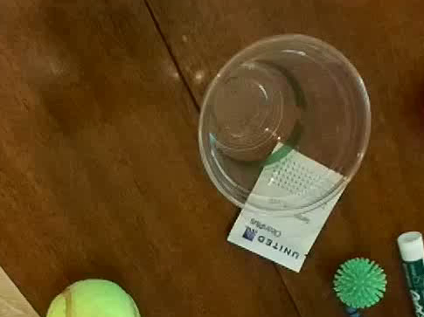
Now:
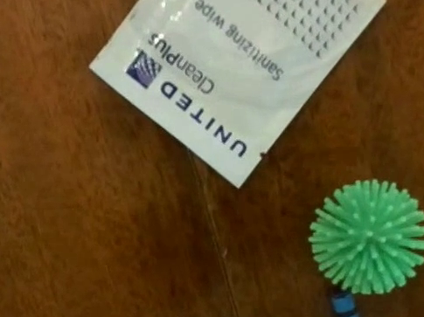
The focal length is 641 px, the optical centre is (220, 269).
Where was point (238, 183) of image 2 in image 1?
[297, 270]
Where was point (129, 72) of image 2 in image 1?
[243, 236]
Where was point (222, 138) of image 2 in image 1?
[287, 253]
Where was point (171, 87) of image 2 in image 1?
[262, 238]
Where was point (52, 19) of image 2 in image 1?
[205, 221]
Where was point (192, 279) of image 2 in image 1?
[282, 313]
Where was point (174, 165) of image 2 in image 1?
[266, 267]
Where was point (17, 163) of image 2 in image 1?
[198, 284]
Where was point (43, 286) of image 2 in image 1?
out of view
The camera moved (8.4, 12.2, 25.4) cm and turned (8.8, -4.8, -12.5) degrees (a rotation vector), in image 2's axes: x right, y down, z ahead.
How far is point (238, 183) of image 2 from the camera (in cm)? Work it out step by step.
Same point in image 1: (297, 270)
Lens distortion: small
With the camera's turn undone = (297, 270) rotated by (-8.8, 4.8, 12.5) degrees = (340, 392)
Disparity in y = 392 - 183 = 209 px
Pixels from centre = 392 - 269 = 123 px
Depth = (focal length · move down - pixels from centre · move ahead) / disparity = (641 · 12.2 - 123 · 25.4) / 209 = (7820.2 - 3124.2) / 209 = 4696 / 209 = 22.5 cm
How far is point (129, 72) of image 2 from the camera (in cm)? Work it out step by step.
Same point in image 1: (243, 236)
Lens distortion: small
With the camera's turn undone = (243, 236) rotated by (-8.8, 4.8, 12.5) degrees = (293, 346)
Disparity in y = 346 - 72 = 274 px
Pixels from centre = 346 - 269 = 77 px
Depth = (focal length · move down - pixels from centre · move ahead) / disparity = (641 · 12.2 - 77 · 25.4) / 274 = (7820.2 - 1955.8) / 274 = 5864.4 / 274 = 21.4 cm
